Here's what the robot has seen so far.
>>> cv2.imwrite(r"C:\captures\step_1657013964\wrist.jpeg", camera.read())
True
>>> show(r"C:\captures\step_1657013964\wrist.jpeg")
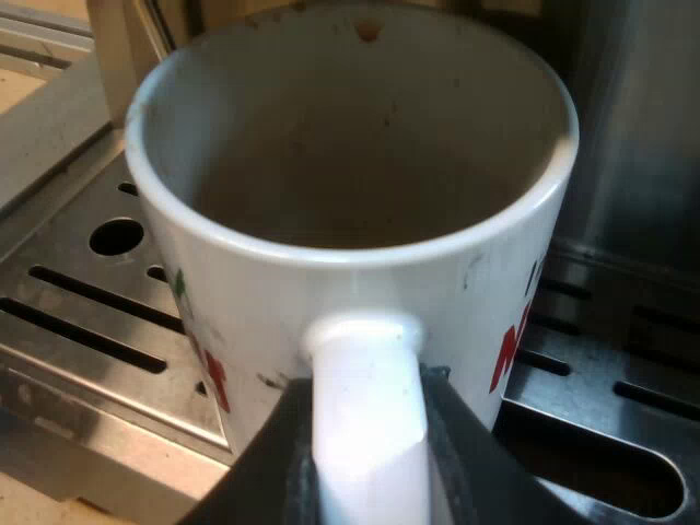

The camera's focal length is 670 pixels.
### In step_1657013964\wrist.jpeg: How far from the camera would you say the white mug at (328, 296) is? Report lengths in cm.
~10.5 centimeters

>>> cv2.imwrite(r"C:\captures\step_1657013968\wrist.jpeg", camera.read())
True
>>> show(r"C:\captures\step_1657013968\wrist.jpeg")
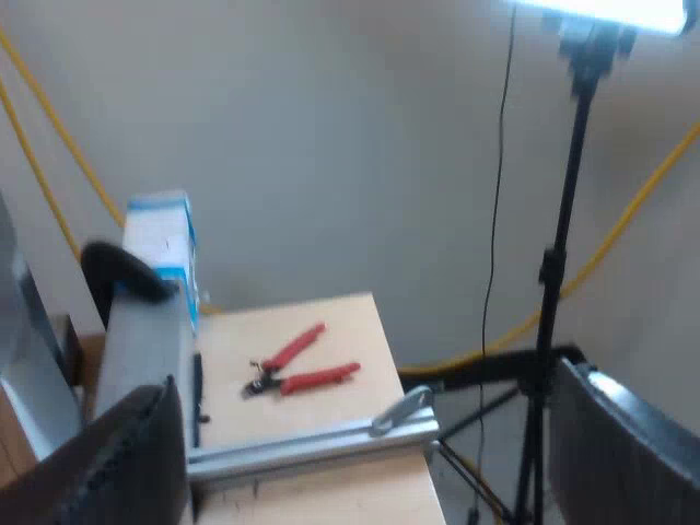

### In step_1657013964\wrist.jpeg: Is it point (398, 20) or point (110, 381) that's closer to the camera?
point (398, 20)

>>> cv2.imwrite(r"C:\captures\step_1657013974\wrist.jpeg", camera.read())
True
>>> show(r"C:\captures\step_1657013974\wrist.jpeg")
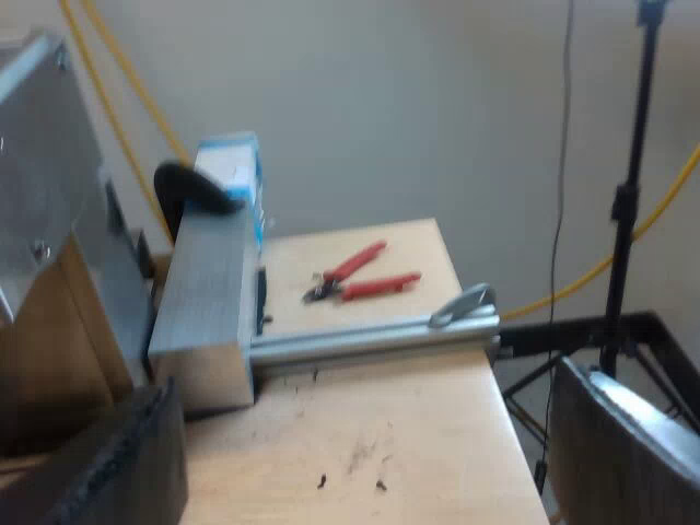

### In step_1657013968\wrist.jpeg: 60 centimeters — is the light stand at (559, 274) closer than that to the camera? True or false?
false

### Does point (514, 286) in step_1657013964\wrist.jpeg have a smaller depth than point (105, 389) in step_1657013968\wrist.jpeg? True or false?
true

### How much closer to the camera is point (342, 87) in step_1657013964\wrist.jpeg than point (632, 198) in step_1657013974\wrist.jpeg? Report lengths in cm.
83.9 centimeters

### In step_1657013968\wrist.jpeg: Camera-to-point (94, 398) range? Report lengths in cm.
~67.5 centimeters

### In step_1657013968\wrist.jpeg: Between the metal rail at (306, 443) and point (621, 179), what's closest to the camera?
the metal rail at (306, 443)

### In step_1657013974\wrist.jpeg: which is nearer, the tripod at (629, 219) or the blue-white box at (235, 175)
the blue-white box

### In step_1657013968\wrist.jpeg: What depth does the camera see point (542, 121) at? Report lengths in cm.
~142.7 centimeters

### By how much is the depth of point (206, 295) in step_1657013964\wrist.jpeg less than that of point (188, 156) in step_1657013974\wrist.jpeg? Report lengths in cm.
127.1 centimeters

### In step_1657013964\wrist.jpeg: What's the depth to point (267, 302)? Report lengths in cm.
~10.8 centimeters

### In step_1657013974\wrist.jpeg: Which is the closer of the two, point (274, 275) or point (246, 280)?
point (246, 280)

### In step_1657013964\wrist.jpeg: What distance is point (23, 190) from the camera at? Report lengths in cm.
~27.2 centimeters

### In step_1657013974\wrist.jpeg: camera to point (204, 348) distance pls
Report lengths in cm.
~57.4 centimeters

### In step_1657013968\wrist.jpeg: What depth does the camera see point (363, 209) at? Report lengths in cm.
~146.6 centimeters

